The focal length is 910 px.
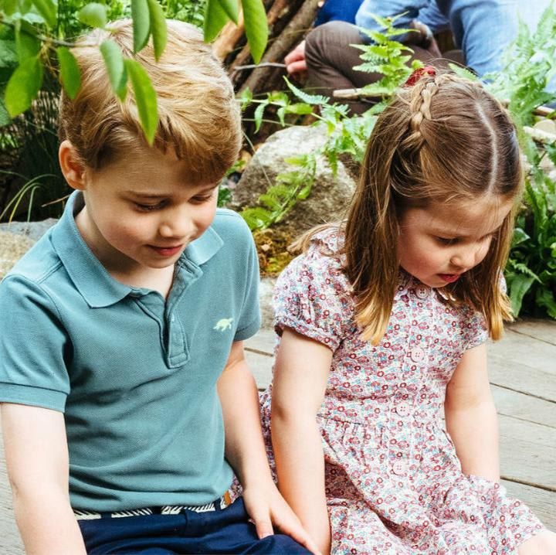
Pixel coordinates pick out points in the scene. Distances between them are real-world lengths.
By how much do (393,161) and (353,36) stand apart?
10.1 ft

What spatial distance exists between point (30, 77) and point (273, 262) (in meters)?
3.05

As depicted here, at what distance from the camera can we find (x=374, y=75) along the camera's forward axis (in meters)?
4.52

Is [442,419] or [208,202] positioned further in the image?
[442,419]

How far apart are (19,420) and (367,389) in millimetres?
780

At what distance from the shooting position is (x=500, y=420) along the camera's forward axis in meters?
2.61

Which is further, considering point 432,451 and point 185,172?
point 432,451

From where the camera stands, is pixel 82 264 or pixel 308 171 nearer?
pixel 82 264

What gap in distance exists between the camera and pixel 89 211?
143cm

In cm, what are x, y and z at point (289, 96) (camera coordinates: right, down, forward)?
(7, -112, 563)

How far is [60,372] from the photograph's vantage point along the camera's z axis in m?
1.39

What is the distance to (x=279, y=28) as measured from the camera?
18.7 ft

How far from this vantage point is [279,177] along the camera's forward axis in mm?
3850

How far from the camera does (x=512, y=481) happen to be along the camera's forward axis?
2.23m

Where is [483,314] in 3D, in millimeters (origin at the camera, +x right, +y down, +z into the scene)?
(438, 78, 1940)

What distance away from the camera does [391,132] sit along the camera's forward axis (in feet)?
5.84

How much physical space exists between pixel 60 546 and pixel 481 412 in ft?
3.38

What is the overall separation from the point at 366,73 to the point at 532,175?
3.77 feet

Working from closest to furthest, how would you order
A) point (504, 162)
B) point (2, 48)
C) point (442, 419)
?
point (2, 48) < point (504, 162) < point (442, 419)

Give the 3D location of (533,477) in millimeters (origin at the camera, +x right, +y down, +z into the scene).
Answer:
(636, 496, 2256)

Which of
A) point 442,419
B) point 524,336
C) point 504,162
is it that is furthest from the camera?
point 524,336

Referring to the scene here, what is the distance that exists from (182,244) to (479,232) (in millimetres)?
620

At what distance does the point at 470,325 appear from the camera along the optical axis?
1.94 meters
